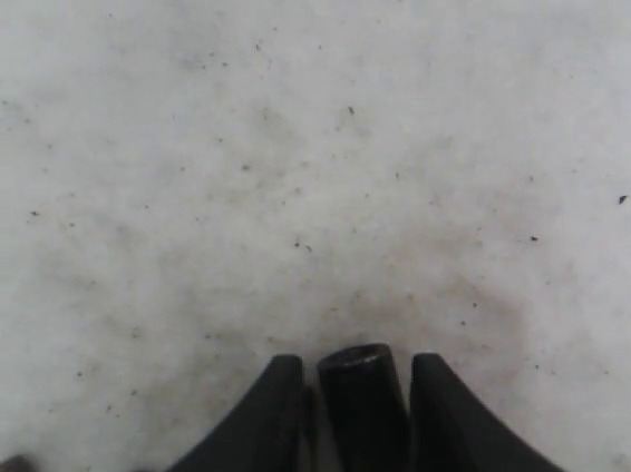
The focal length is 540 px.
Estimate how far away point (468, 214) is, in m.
0.13
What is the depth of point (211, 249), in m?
0.13
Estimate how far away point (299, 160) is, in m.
0.13
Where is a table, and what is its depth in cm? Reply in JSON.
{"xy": [335, 167], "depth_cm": 13.0}
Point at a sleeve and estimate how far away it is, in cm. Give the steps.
Pixel: (366, 440)
Endpoints: (335, 439), (408, 421)
Size in pixels = sqrt((408 - 335)^2 + (439 - 421)^2) = 75 px
True size: about 1.6 cm
Distance = focal length * true size / size in pixels = 540 * 1.6 / 75 = 11.5 cm
